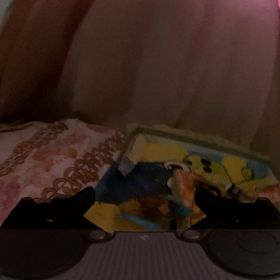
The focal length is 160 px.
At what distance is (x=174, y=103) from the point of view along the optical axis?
0.423 metres

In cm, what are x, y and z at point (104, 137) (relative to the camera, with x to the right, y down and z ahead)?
(-7.4, -0.6, 32.4)

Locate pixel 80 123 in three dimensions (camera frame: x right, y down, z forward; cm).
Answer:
(-13.2, -3.7, 33.5)

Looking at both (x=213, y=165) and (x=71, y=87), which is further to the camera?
(x=71, y=87)

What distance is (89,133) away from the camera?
0.304m

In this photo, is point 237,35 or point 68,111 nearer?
point 237,35

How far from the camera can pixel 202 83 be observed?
37.3 cm

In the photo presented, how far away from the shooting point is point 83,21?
0.264 meters

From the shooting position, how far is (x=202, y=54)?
33.8cm

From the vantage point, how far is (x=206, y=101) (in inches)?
15.45

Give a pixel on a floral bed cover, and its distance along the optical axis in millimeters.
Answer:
(25, 155), 264 millimeters

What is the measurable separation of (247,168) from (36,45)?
57.7cm

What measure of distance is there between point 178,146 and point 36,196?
0.285 m

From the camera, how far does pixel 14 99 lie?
328mm

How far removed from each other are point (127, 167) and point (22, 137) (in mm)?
268

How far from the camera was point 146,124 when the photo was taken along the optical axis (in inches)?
18.42

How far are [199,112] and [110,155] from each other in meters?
0.273

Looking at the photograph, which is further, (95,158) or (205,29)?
(205,29)
